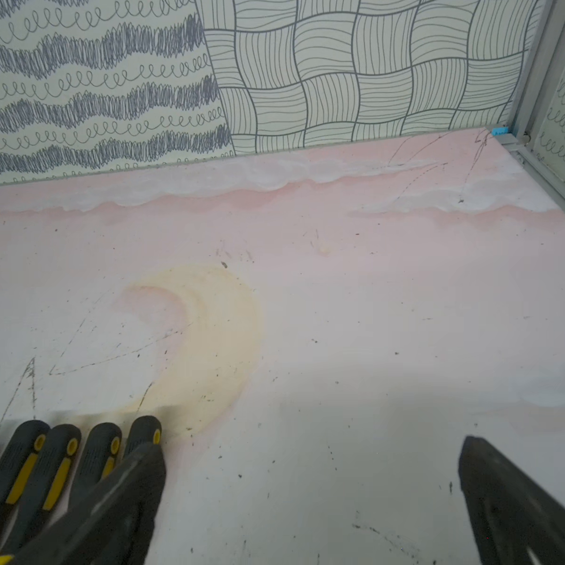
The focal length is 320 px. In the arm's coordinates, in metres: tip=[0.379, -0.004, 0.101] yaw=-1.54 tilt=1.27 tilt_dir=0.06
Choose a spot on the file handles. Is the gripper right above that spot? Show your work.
File handles: pixel (23, 465)
Spot straight below the gripper: (324, 525)
Gap right in the picture ≈ -0.169 m
Gap up in the picture ≈ 0.025 m
Picture right, in the arm's axes = (cos(yaw), sin(yaw)) = (cos(-1.54), sin(-1.54)) = (0.031, -1.000)
Picture up, in the arm's axes = (-sin(yaw), cos(yaw)) = (1.000, 0.031)
Move = gap right × picture right + gap up × picture up = -0.169 × (0.031, -1.000) + 0.025 × (1.000, 0.031) = (0.020, 0.170) m
Goal = tip + move = (0.379, -0.004) + (0.020, 0.170) = (0.399, 0.166) m
Distance to move = √(0.020² + 0.170²) = 0.171 m
Lined up (within 0.02 m)? 0.171 ≥ 0.02, so no
